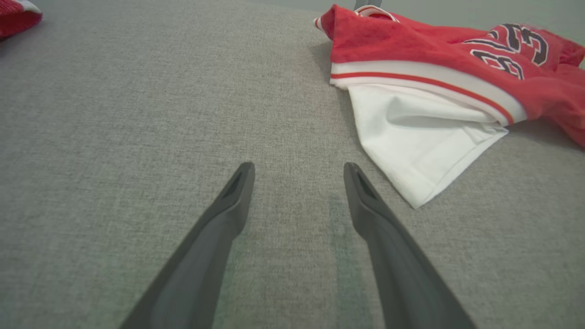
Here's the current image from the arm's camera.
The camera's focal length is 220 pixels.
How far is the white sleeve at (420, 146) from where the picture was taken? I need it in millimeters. 139 mm
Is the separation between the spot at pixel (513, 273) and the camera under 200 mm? Yes
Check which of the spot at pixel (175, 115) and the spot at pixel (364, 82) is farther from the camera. The spot at pixel (364, 82)
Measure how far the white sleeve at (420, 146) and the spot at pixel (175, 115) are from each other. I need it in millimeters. 152 mm
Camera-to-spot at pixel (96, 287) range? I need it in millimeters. 83 mm
